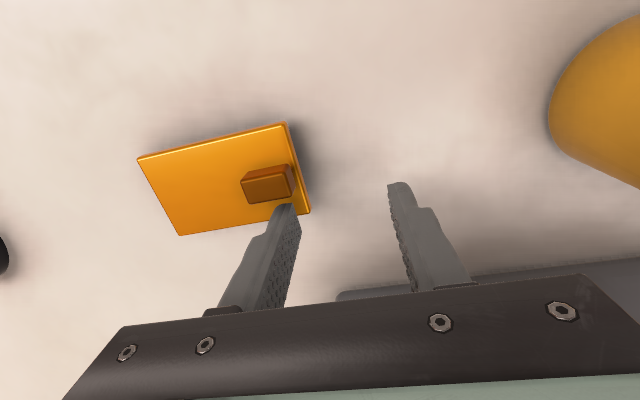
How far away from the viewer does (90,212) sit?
0.663 feet

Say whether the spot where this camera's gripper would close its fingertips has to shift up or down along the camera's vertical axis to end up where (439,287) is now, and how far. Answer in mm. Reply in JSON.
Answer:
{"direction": "down", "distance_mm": 18}

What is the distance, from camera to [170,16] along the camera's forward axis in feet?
0.462

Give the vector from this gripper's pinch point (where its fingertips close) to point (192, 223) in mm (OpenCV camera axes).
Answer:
(-92, 10, 24)

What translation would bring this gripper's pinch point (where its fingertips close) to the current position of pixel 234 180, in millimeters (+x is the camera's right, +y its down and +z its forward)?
(-61, -16, 8)

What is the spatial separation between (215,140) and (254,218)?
0.165 ft

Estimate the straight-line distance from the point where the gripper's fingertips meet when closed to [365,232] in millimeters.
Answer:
45

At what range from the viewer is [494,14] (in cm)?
12.9

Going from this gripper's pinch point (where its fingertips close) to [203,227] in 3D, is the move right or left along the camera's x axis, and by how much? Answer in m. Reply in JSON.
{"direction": "left", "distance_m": 0.085}

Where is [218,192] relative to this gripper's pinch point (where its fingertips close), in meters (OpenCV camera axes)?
(-0.071, -0.009, 0.012)

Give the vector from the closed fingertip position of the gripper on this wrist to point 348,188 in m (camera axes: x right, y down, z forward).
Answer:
(0.006, -0.012, 0.024)

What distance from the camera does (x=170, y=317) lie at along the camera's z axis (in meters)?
0.248

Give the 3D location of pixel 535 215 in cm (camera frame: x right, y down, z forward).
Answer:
(13.2, 1.0, 17.3)

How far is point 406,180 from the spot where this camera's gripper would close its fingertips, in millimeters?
47

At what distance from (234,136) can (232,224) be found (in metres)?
0.056

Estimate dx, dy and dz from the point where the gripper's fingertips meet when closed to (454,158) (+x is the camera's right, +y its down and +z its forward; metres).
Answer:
(0.065, -0.029, 0.009)

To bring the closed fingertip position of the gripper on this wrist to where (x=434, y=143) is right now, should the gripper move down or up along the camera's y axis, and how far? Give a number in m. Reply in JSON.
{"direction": "up", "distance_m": 0.037}

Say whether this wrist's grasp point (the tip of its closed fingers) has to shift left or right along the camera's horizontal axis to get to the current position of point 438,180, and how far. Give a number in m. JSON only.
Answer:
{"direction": "right", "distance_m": 0.059}

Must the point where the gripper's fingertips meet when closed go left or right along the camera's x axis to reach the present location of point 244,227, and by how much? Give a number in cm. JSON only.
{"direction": "left", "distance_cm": 6.5}

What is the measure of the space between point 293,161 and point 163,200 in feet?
0.279
